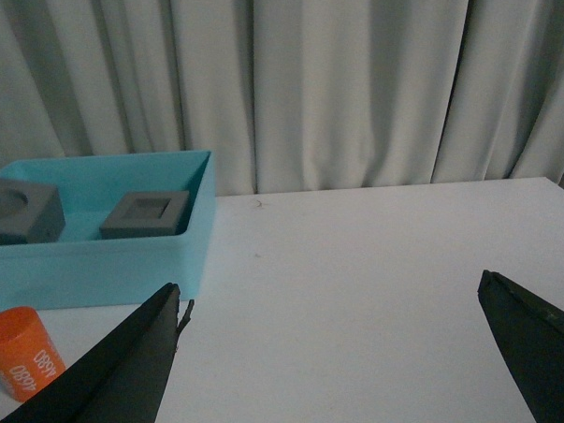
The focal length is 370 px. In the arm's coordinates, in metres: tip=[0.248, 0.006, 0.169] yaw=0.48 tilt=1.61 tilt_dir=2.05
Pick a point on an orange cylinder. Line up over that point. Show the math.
Orange cylinder: at (22, 353)
Where the gripper would land: below the picture
Offset right in the picture ≈ -0.244 m
Offset up in the picture ≈ 0.145 m
Picture right, in the arm's axes = (cos(yaw), sin(yaw)) = (cos(0.48), sin(0.48)) = (0.887, 0.462)
Picture up, in the arm's axes = (-sin(yaw), cos(yaw)) = (-0.462, 0.887)
Move = offset right × picture right + offset up × picture up = -0.244 × (0.887, 0.462) + 0.145 × (-0.462, 0.887) = (-0.283, 0.016) m
New position = tip + move = (0.248, 0.006) + (-0.283, 0.016) = (-0.035, 0.022) m
Distance to move = √((-0.283)² + 0.016²) = 0.283 m
Lined up before the move (within 0.02 m)? 0.283 ≥ 0.02, so no
